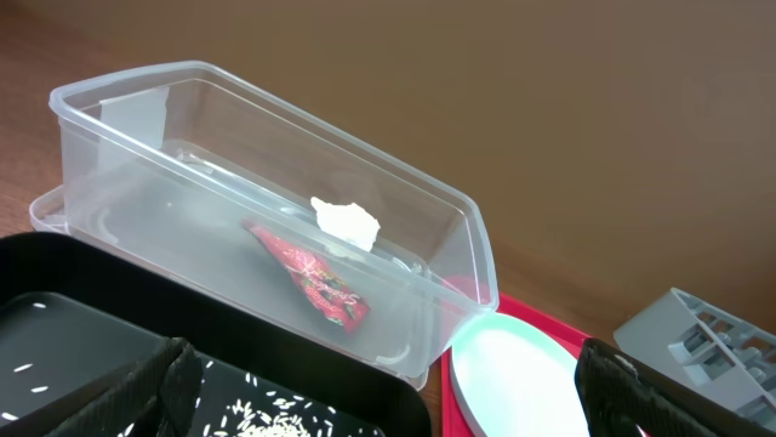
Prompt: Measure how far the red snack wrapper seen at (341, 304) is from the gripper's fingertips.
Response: 19.2 cm

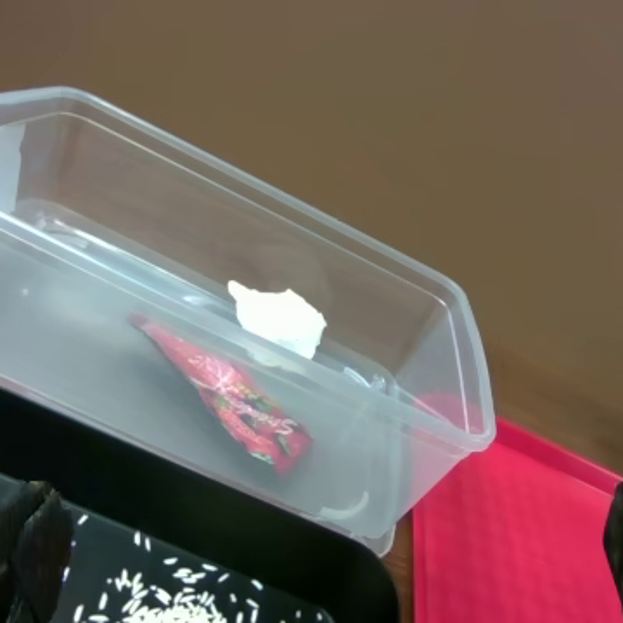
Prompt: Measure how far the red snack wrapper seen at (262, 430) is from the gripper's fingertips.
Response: 19.2 cm

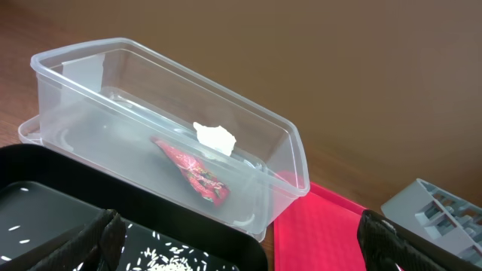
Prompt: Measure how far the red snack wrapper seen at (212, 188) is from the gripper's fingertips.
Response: 19.2 cm

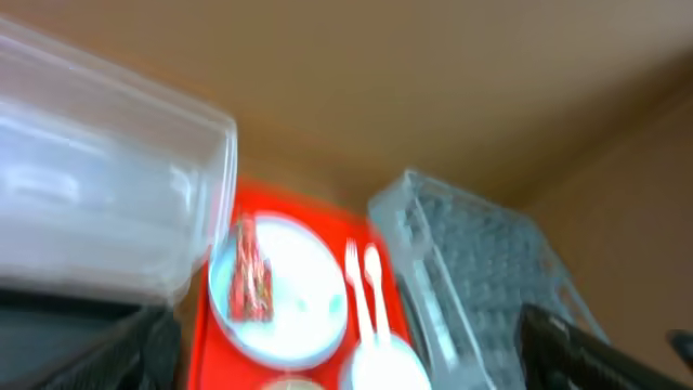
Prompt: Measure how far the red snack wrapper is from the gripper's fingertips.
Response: 33.2 cm

